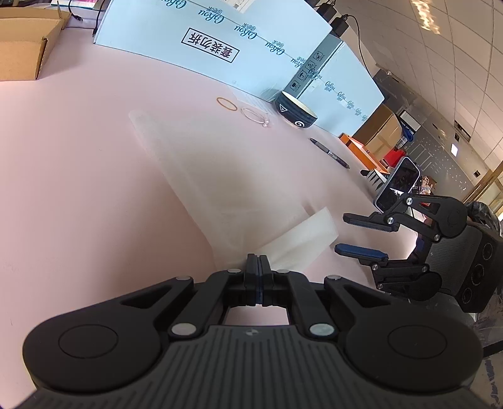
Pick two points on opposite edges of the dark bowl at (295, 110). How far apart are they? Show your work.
Actual size ≈ 10.9 cm
Opposite edges: (276, 97), (312, 125)
Apparent size = sqrt((312 - 276)^2 + (125 - 97)^2) = 46 px
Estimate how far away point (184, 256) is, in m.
0.147
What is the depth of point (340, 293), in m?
0.082
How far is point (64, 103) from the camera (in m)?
0.160
